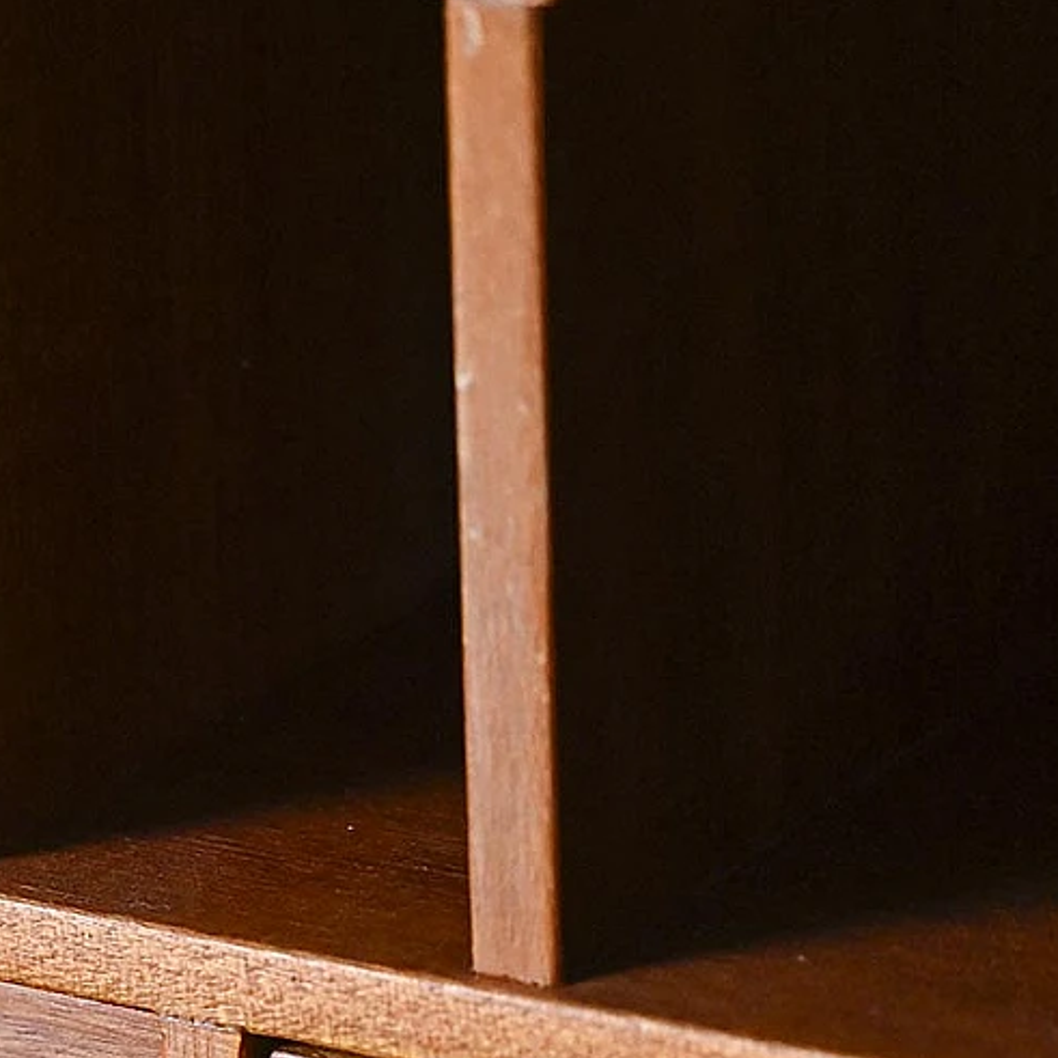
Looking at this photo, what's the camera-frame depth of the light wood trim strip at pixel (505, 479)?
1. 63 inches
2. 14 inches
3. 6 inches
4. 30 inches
4. 30 inches
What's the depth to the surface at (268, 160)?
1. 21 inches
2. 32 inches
2. 32 inches
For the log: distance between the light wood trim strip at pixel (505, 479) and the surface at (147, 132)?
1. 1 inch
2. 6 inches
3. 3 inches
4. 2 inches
3. 3 inches
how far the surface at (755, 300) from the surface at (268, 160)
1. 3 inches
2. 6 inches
1. 3 inches
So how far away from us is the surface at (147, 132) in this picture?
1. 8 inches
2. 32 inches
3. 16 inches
2. 32 inches
